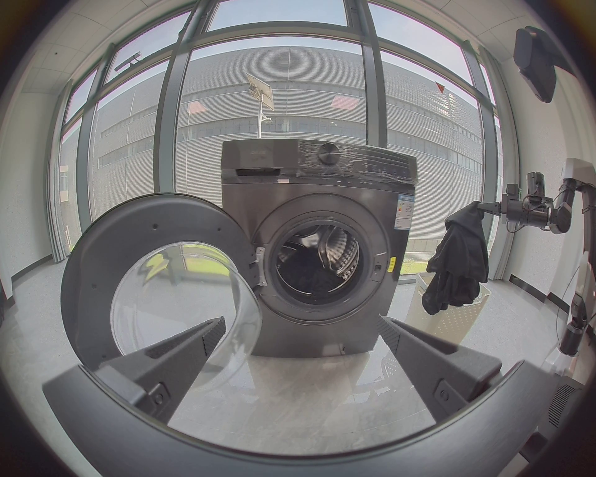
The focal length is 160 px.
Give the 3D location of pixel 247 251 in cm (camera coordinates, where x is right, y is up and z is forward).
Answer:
(-12.9, -3.3, 40.0)

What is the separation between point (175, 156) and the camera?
3.127 ft

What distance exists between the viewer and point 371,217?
1.482 feet

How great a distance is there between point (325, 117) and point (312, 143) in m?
0.803

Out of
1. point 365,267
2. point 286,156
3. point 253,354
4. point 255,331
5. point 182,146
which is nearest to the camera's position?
point 255,331

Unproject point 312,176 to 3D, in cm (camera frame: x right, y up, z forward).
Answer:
(3.9, 16.4, 40.8)

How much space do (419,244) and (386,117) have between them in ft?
3.373

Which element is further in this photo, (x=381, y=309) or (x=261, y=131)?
(x=261, y=131)

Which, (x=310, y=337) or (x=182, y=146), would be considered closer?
(x=310, y=337)

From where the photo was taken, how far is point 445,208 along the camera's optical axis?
3.524 feet

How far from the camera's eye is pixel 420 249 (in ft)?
3.910

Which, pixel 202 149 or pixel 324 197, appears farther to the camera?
pixel 202 149

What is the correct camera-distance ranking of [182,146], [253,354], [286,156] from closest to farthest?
[286,156] → [253,354] → [182,146]

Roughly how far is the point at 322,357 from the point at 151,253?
0.743 metres

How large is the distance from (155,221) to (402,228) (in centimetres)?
61.4

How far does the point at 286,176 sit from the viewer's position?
0.408 meters

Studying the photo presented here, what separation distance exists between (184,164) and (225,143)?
2.994 feet

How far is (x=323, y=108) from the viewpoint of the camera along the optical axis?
0.917 m

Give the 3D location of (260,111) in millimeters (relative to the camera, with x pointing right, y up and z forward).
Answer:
(-251, 860, 904)

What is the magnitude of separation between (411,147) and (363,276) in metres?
1.105

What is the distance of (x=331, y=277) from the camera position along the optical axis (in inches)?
25.03

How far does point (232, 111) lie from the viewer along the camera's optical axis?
90.8cm

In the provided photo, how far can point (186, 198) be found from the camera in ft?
0.822
